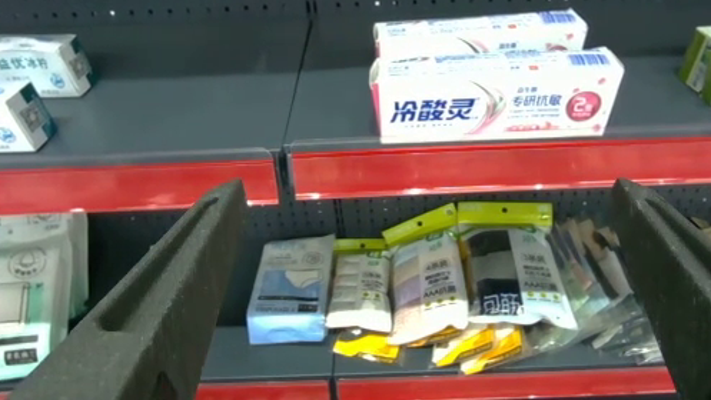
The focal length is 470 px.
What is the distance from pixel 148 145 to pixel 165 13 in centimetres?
29.8

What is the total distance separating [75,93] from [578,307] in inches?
27.22

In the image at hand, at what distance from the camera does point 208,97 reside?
1.534ft

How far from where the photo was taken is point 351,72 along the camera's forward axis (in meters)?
0.490

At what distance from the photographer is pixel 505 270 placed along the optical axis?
0.682 meters

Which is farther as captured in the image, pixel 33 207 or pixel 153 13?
pixel 153 13

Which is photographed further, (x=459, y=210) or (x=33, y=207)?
(x=459, y=210)

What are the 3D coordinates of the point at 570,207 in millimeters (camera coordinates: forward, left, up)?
(826, -388, -14)

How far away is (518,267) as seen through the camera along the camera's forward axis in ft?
2.243

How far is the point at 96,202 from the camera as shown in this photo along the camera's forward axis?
40.1 centimetres

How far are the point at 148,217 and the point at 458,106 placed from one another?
67.5 cm

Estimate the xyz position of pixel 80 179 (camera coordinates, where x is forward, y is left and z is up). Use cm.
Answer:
(39.5, 22.0, 1.6)

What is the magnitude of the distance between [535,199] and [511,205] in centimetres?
6.0

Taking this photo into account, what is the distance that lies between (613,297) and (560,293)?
12.5 cm

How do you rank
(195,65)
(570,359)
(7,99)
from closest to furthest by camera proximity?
(7,99) < (195,65) < (570,359)

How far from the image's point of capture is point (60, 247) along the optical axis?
77.5 centimetres

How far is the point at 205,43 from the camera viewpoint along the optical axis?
1.883 ft

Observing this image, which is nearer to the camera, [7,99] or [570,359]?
[7,99]

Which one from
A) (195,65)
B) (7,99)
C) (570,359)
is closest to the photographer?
(7,99)

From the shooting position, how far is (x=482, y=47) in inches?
15.92

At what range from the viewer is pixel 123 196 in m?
0.398

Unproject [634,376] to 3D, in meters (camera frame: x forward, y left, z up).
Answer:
(0.686, -0.427, -0.271)

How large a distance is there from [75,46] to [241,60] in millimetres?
155
